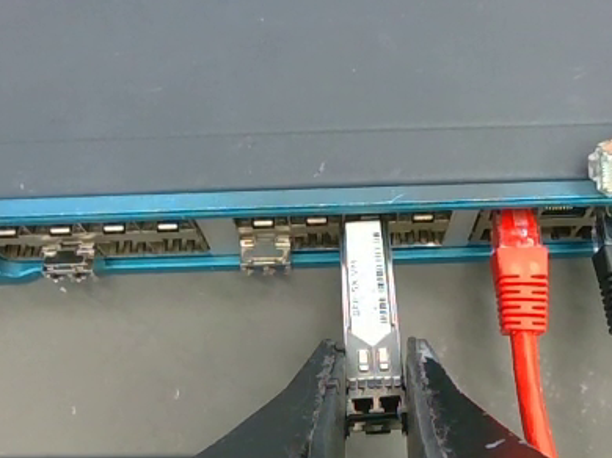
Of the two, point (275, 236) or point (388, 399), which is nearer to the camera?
point (388, 399)

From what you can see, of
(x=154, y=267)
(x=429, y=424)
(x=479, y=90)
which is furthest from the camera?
(x=154, y=267)

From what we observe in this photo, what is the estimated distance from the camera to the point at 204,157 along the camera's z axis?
15.9 centimetres

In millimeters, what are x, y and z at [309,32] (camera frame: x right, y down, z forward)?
(2, -55, 176)

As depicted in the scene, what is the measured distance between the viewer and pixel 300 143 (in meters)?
0.159

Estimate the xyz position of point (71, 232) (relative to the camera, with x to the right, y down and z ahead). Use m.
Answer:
(-0.062, 0.001, 0.172)

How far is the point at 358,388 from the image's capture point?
138 millimetres

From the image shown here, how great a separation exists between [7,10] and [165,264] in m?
0.084

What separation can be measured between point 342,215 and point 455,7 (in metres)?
0.071

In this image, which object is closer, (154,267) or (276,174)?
(276,174)

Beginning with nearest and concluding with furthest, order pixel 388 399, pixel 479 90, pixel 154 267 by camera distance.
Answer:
pixel 388 399
pixel 479 90
pixel 154 267

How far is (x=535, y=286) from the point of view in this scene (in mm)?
150

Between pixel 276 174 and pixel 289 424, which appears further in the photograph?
pixel 276 174

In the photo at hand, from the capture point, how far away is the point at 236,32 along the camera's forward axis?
0.582ft

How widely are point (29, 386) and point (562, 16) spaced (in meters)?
0.185

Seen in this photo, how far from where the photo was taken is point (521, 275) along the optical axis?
0.150 m

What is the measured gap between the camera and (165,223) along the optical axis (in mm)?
170

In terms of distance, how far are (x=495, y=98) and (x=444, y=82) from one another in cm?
1.4

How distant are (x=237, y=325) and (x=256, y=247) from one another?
2.7 cm

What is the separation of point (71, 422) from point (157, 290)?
0.143 ft

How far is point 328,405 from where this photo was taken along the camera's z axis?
4.01 inches

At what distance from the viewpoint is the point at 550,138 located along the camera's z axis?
15.5cm

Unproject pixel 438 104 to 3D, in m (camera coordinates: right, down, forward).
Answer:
(0.035, -0.033, 0.162)
